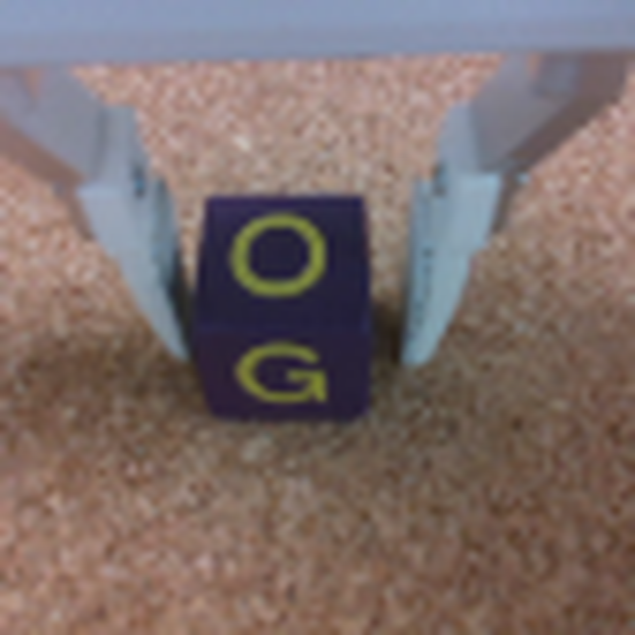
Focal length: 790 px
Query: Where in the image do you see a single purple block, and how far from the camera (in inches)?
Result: column 283, row 313, 6.3 inches
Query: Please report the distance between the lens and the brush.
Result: Not in frame
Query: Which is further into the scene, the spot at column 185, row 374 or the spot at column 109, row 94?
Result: The spot at column 109, row 94
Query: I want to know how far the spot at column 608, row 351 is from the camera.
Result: Approx. 7.3 inches
